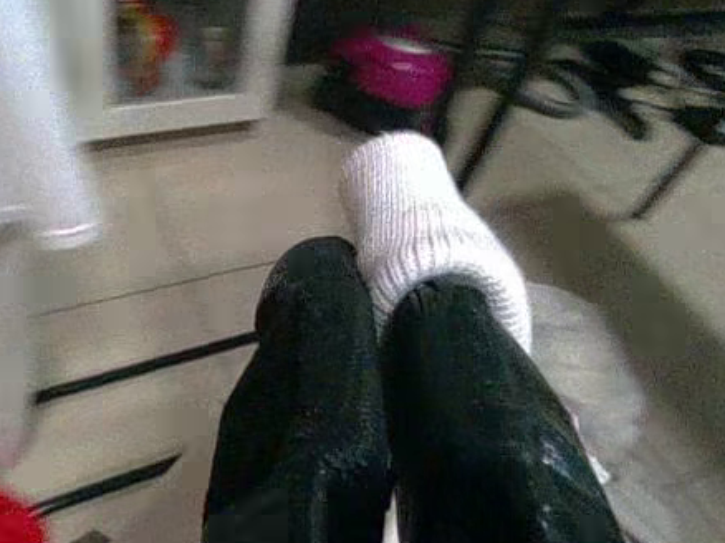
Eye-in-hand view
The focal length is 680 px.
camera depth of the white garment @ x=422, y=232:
8.0cm
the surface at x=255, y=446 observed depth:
6.4cm
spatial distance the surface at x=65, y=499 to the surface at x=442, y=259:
81.7cm
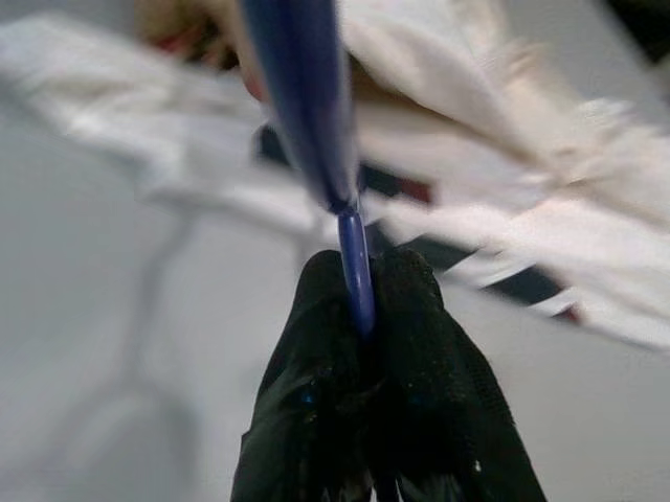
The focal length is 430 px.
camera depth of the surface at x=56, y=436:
13.9cm
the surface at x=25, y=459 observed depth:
13.4cm
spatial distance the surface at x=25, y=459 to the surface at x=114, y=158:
11.7cm
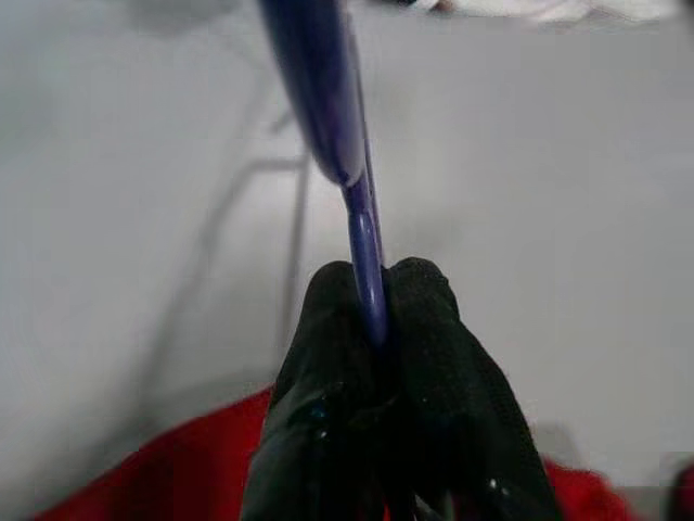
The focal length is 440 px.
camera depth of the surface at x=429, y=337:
6.6cm
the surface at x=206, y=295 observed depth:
22.5cm
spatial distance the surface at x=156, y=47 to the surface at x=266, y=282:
14.3cm
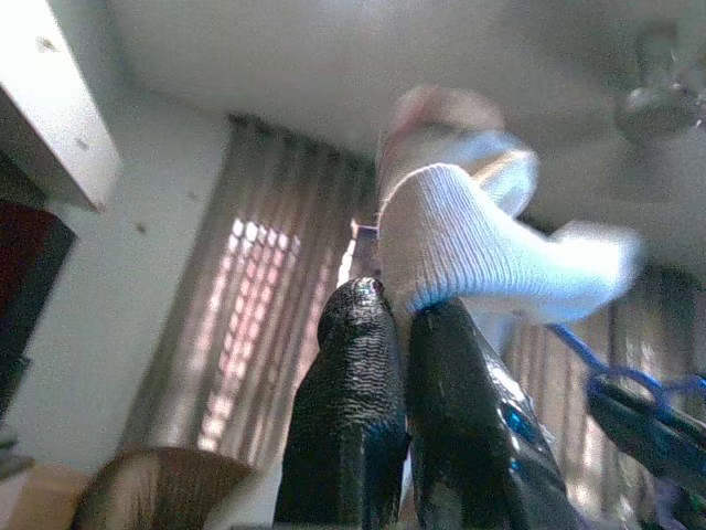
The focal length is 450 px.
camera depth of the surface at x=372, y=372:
6.4cm
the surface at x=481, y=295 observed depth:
8.5cm
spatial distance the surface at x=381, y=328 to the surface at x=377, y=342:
0.3cm
